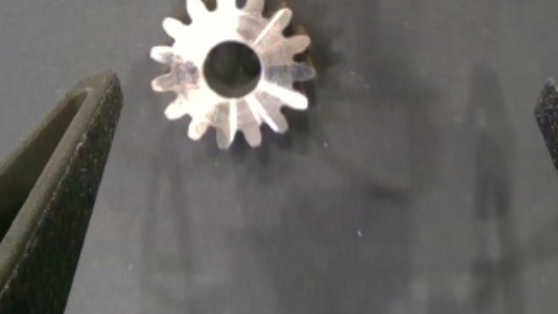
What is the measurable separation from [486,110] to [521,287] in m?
0.068

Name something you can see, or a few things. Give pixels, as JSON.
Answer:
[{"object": "smaller gear", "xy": [232, 67]}]

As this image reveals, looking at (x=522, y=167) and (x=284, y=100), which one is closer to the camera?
(x=284, y=100)

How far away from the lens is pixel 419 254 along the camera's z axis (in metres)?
0.195

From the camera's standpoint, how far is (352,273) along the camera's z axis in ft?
0.645

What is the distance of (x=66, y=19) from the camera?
166 millimetres

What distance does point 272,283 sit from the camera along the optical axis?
0.198 m

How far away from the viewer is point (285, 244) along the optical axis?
0.632ft

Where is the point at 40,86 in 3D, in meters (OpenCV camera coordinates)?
(-0.074, -0.022, 0.173)

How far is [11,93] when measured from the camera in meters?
0.173

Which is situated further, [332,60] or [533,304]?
[533,304]

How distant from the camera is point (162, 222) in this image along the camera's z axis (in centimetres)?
18.9

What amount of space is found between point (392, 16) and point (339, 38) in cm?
1.7

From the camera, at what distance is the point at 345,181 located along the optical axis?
0.185 metres

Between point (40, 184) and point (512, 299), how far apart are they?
0.171 m

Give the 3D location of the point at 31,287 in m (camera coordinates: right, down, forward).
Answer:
(-0.036, 0.019, 0.082)

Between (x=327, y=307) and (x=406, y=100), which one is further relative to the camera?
(x=327, y=307)

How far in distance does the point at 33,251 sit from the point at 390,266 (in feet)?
0.454
